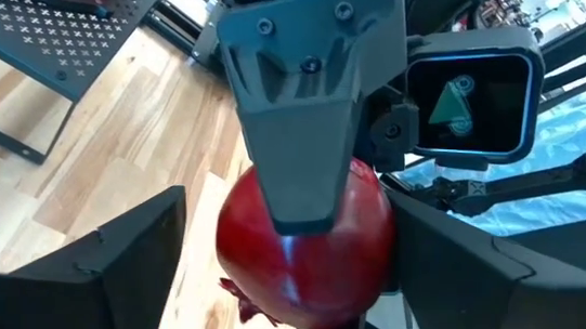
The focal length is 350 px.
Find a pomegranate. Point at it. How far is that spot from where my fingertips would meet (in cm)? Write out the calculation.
Where the fingertips would meet: pixel (282, 209), depth ≈ 11.0 cm
Pomegranate: pixel (309, 279), depth ≈ 8.2 cm
Ahead = object depth - fingertip depth = 8.2 - 11.0 = -2.8 cm
Right of the fingertips ≈ 0.4 cm
Down from the fingertips ≈ 1.2 cm
Total distance = √(ahead² + right² + down²) = √((-2.8)² + 0.4² + 1.2²) = 3.1 cm
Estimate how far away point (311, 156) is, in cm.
7.8
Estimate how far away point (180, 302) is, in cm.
41.2
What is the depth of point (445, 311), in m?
0.075
